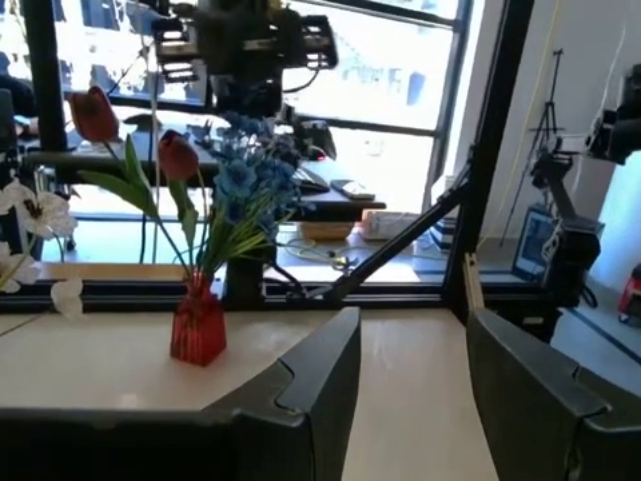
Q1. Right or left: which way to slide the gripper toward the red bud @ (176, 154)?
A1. Going by the photo, left.

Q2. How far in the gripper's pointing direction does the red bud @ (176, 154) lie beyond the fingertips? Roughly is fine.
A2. Roughly 28 cm.

